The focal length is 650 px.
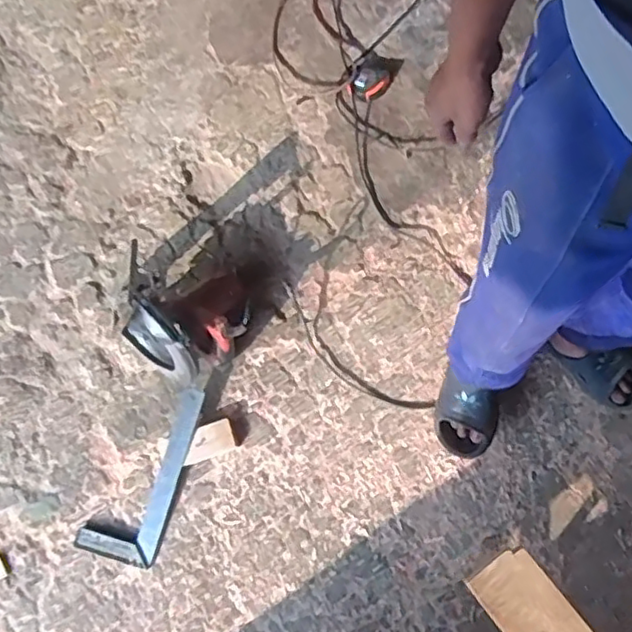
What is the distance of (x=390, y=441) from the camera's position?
1247mm

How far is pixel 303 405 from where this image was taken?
1305 millimetres

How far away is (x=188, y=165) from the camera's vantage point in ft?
4.91

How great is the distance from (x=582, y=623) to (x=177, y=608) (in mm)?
947

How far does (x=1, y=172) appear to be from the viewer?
1562 mm

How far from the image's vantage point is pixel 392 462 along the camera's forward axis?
1234 millimetres

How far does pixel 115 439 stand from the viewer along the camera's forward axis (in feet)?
4.42

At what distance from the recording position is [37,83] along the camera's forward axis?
5.288ft

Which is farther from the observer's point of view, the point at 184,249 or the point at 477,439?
the point at 184,249

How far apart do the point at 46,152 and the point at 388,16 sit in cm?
82.2

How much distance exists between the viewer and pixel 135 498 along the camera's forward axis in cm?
130.8

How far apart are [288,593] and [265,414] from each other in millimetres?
344

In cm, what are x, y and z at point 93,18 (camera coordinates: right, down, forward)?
(-49.6, -67.6, 162.2)

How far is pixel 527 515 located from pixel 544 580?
2.319 ft

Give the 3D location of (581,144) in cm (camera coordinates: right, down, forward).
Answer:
(21.9, -14.1, 51.3)

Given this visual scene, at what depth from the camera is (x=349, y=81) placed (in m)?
1.43

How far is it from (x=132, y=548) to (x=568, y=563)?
2.715ft

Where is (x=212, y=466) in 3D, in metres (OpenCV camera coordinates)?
(-0.197, 0.298, 1.294)

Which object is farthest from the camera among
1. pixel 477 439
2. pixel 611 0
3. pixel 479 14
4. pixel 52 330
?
pixel 52 330

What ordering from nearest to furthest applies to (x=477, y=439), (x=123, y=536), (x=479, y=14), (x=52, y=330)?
(x=479, y=14), (x=477, y=439), (x=123, y=536), (x=52, y=330)

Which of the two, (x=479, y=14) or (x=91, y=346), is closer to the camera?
(x=479, y=14)

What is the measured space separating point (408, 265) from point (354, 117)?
357 millimetres
